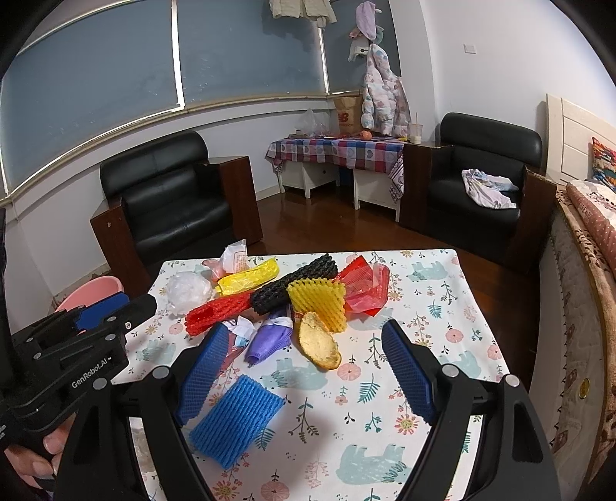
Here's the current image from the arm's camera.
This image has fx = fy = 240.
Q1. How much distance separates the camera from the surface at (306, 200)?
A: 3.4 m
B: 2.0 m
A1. B

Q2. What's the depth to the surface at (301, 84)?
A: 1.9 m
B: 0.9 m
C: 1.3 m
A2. A

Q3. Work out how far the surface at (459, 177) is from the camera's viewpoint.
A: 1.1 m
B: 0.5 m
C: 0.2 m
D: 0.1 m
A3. A

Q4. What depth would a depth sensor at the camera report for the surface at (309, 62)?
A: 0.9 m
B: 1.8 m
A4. B

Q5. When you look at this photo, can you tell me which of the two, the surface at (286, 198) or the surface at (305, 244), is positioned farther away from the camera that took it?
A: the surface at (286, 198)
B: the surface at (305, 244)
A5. A

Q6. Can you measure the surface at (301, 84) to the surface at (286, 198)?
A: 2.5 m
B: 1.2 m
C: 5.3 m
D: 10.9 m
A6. B

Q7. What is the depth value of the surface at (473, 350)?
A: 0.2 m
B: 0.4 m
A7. A

